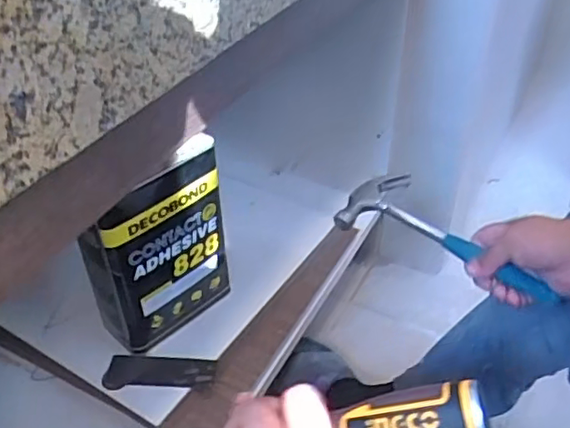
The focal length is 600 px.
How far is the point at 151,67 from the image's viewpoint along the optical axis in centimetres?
35.2

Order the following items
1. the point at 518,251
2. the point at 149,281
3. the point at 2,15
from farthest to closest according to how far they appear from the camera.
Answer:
1. the point at 149,281
2. the point at 518,251
3. the point at 2,15

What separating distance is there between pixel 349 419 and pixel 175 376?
0.419 m

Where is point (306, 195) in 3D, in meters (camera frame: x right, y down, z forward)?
(0.037, -0.032, 1.030)

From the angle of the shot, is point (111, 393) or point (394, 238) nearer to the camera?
point (111, 393)

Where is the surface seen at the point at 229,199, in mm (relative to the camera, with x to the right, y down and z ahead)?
(-88, -23, 953)

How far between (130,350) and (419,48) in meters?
0.641

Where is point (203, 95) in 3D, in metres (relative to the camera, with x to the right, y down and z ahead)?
(-0.062, -0.089, 0.454)

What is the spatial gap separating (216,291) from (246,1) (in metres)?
0.465

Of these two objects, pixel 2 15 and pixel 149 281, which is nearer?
pixel 2 15

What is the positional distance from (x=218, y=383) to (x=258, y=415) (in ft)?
1.230

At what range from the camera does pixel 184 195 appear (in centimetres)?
68.5

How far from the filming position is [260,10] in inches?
17.30

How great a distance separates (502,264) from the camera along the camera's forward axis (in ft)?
1.999

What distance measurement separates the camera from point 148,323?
75.2cm

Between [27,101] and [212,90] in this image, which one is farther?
[212,90]

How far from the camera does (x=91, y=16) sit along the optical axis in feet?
0.978

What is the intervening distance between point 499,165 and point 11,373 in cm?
105.8

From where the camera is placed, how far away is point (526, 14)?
124.2 cm

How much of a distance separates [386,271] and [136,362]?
1.770ft

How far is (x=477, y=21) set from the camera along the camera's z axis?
42.27 inches

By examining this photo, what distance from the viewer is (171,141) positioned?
464 millimetres

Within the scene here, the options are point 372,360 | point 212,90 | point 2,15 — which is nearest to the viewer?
point 2,15
